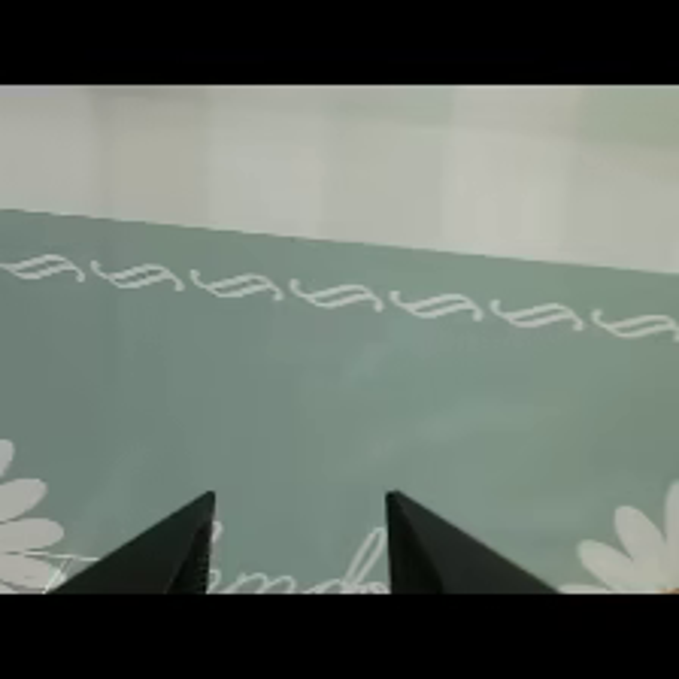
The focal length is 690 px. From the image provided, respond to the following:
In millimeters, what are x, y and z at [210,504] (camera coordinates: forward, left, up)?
(186, 23, -34)

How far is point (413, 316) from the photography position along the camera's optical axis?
0.852 ft

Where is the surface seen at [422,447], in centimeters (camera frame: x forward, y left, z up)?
(27.3, -5.0, -2.8)

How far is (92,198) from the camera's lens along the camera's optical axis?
25.3cm

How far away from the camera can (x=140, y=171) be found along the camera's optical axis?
249 millimetres

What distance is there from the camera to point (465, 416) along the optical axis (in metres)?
0.269

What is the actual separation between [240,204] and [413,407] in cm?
10.1

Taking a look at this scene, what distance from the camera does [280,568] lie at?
0.290 metres

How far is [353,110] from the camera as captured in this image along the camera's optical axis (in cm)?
24.1

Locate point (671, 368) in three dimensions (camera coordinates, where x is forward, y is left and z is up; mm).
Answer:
(261, -141, 3)

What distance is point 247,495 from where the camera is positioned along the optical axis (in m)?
0.282

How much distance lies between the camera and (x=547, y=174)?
0.244 meters

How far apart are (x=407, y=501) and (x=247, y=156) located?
135 mm

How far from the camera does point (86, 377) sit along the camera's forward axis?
0.272 m

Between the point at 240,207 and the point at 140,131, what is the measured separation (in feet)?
0.142

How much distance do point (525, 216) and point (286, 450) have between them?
12.5 centimetres

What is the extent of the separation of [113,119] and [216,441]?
125mm

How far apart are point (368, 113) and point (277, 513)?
0.513 ft
